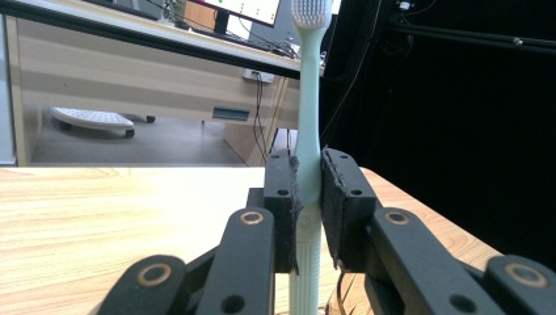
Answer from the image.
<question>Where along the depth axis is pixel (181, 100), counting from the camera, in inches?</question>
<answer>53.5 in from the camera.</answer>
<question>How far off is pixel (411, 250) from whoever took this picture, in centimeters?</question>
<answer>About 6.0 cm from the camera.</answer>
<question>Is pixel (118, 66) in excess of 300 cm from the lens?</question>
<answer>no</answer>
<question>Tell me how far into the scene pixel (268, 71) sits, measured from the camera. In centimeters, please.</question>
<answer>Estimated at 118.0 cm.</answer>
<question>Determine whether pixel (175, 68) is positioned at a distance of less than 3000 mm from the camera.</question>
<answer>yes</answer>
